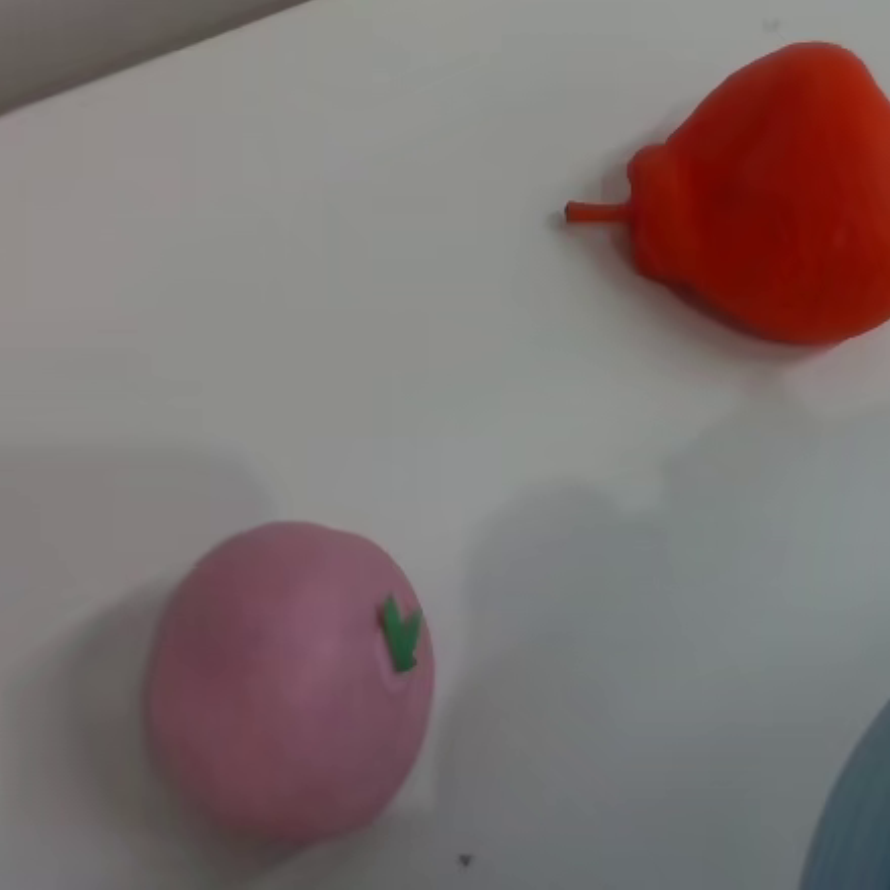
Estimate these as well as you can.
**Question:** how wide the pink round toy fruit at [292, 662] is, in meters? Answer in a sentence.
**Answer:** The width of the pink round toy fruit at [292, 662] is 0.058 meters.

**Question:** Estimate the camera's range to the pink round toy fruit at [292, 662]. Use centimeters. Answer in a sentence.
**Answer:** The camera sees the pink round toy fruit at [292, 662] at a depth of 23.0 centimeters.

